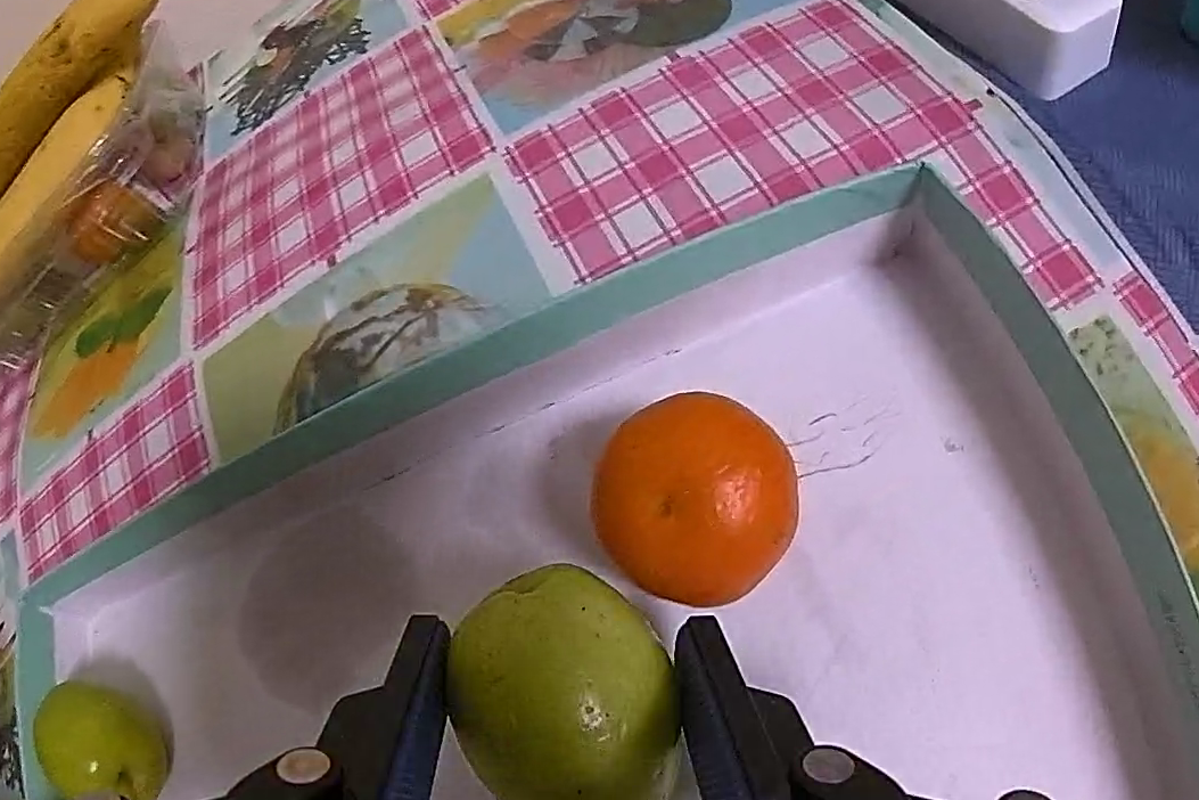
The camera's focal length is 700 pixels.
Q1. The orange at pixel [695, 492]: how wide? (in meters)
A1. ~0.038 meters.

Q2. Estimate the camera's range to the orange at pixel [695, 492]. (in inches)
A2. ~4.7 inches.

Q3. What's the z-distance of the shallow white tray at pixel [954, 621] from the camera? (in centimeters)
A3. ~12.2 centimeters.

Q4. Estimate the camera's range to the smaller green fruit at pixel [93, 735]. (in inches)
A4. ~5.8 inches.

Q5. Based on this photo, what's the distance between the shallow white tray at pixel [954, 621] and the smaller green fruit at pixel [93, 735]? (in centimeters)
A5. ~21.0 centimeters.

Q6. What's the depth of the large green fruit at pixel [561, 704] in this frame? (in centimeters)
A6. ~10.1 centimeters.

